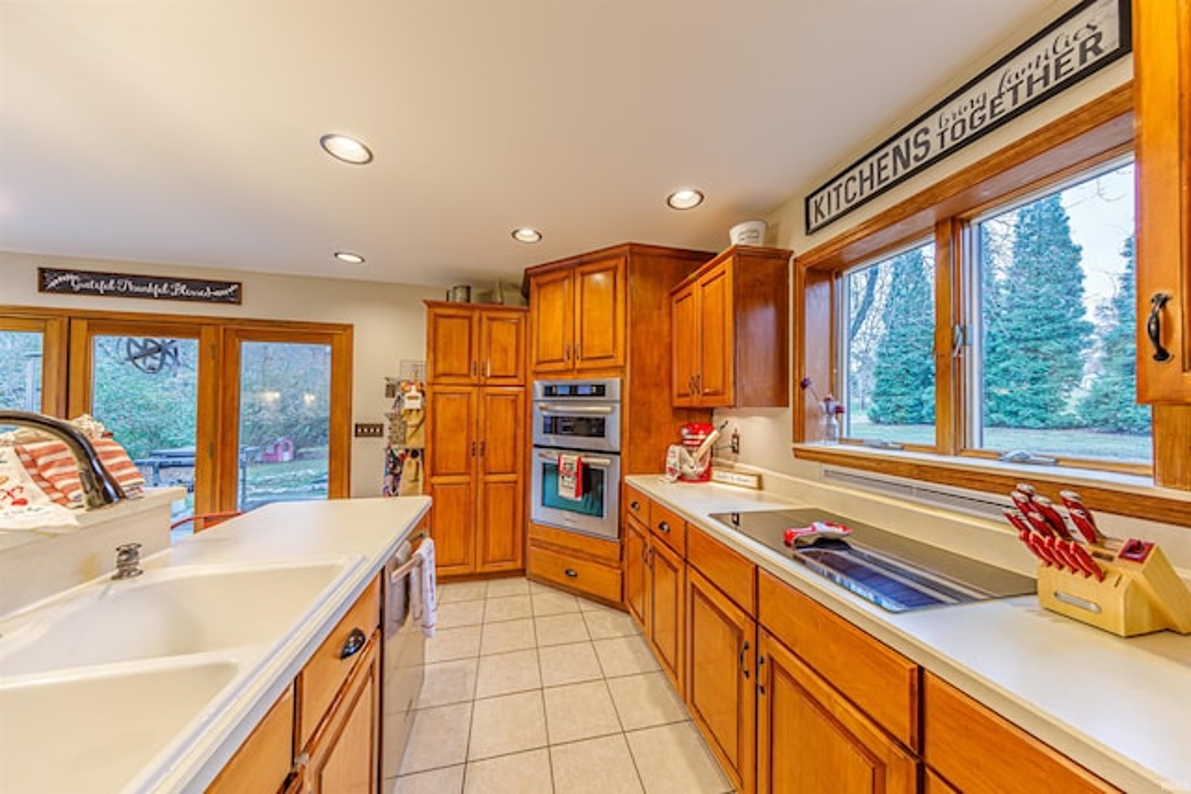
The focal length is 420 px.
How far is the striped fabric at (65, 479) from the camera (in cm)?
101.2
